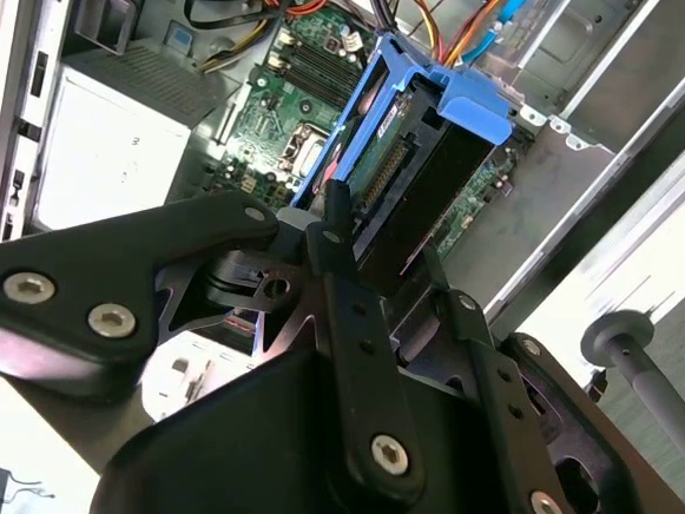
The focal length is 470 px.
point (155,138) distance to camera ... 29cm
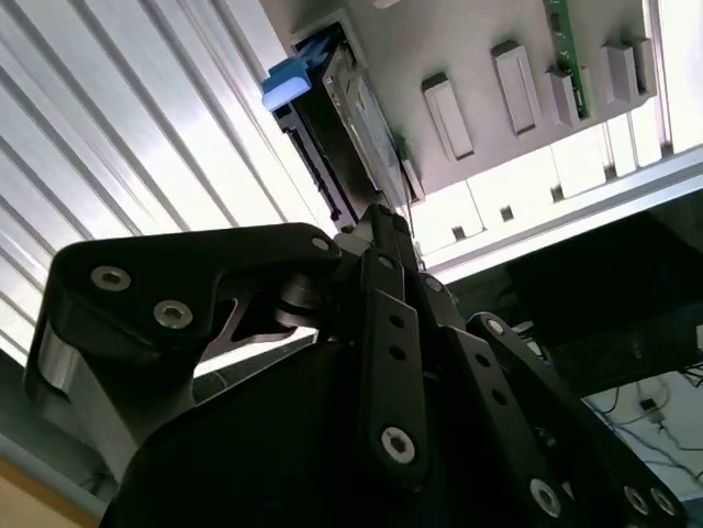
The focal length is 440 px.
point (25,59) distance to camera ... 29cm
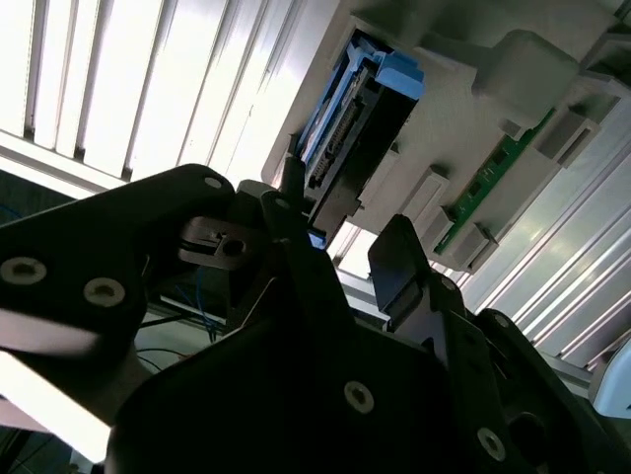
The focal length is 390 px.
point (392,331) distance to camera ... 12cm
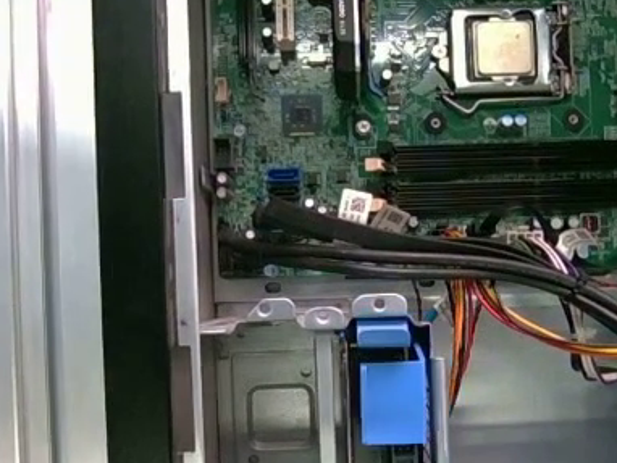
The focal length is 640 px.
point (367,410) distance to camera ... 20cm
